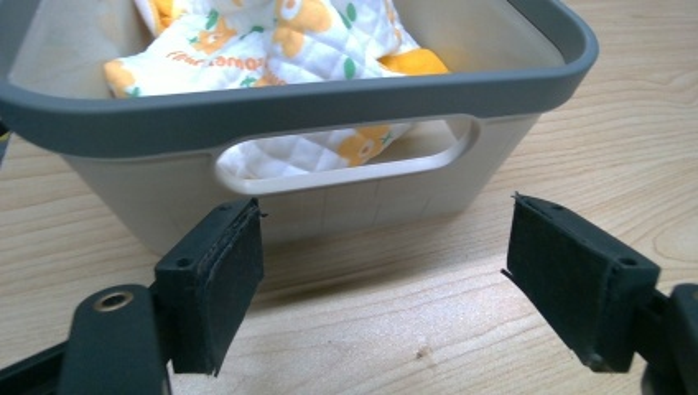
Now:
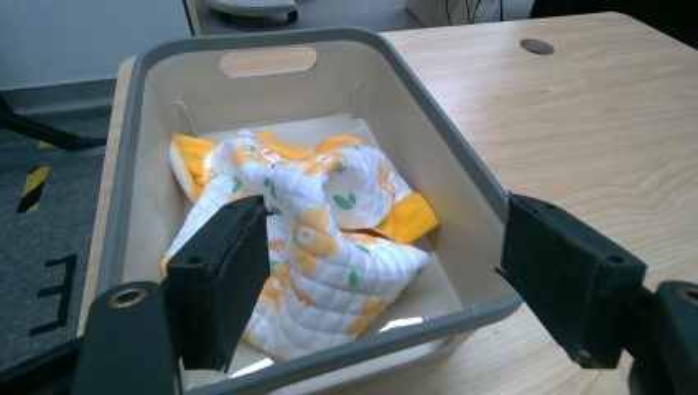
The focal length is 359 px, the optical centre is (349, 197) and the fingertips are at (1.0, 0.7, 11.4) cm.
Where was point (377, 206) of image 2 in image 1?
[381, 31]
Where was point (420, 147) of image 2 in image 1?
out of view
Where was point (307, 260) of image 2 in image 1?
[290, 39]
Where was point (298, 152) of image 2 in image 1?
out of view
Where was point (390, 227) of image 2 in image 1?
[395, 68]
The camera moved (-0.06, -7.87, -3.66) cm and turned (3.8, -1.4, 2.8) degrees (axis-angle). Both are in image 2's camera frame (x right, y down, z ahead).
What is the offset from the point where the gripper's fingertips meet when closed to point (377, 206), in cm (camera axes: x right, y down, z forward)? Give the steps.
Match in image 1: (381, 31)
Lens distortion: small
Corrected for the turn = (381, 31) rotated by (-3.8, 1.4, -2.8) degrees = (381, 57)
Parallax in y = 57 - 206 = -149 px
Pixels from centre = 57 - 197 = -140 px
Depth = (focal length · move down - pixels from centre · move ahead) / parallax = (359 · (-7.87) - (-140) · (-3.66)) / (-149) = (-2825.33 - 512.4) / (-149) = -3337.73 / (-149) = 22.4 cm
Right of the camera = (x - centre x) · depth / focal length = (377 - 349) · 22.4 / 359 = 1.7 cm
Down from the camera = (y - centre y) · depth / focal length = (206 - 197) · 22.4 / 359 = 0.6 cm
From the fingertips = (right, down, depth) - fingertips = (1.7, 0.6, 22.4) - (1.0, 0.7, 11.4) = (0.7, -0.1, 11.0) cm
Is that point where the fingertips would close? no
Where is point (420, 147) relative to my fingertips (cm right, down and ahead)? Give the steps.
Match in image 1: out of view, so can't triangulate
Depth ≈ 26.2 cm
Right of the camera = (x - centre x) · depth / focal length = (420 - 349) · 26.2 / 359 = 5.2 cm
Down from the camera = (y - centre y) · depth / focal length = (147 - 197) · 26.2 / 359 = -3.6 cm
From the fingertips = (right, down, depth) - fingertips = (5.2, -3.6, 26.2) - (1.0, 0.7, 11.4) = (4.2, -4.3, 14.8) cm
Is that point where the fingertips would close? no
